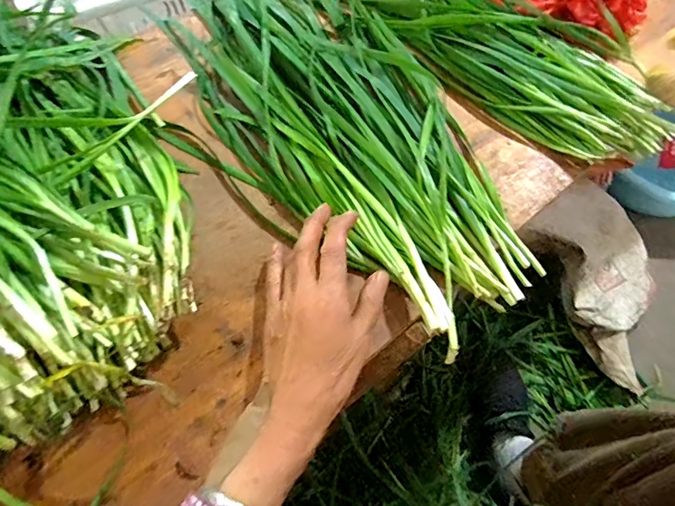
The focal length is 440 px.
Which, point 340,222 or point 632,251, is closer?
point 340,222

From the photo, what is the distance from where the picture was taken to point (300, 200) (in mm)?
386

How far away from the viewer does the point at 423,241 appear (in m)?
0.356

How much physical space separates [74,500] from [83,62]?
0.382 metres

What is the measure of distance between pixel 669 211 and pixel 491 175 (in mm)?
609

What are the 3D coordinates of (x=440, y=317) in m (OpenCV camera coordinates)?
(0.074, 0.044, 0.319)

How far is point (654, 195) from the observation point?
0.784 metres

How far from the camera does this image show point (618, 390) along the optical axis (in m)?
0.724

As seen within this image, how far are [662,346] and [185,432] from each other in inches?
32.20

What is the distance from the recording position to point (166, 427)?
32.8cm

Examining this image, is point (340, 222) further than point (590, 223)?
No

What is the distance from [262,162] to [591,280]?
59.5 centimetres

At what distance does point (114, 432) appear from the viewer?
0.329 m

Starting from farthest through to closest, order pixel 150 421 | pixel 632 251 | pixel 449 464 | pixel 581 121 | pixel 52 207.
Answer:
pixel 632 251
pixel 449 464
pixel 581 121
pixel 150 421
pixel 52 207

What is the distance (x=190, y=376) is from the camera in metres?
0.340

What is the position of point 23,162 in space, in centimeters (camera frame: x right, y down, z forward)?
(-24.3, -7.3, 35.3)

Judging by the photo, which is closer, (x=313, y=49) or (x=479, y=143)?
(x=479, y=143)

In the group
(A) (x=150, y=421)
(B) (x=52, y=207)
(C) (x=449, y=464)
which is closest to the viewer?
(B) (x=52, y=207)

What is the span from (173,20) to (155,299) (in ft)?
1.210

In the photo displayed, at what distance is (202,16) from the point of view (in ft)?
1.675

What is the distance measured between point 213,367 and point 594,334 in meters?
0.631

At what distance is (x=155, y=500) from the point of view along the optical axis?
0.310 metres

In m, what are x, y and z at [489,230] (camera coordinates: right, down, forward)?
(0.128, -0.021, 0.366)
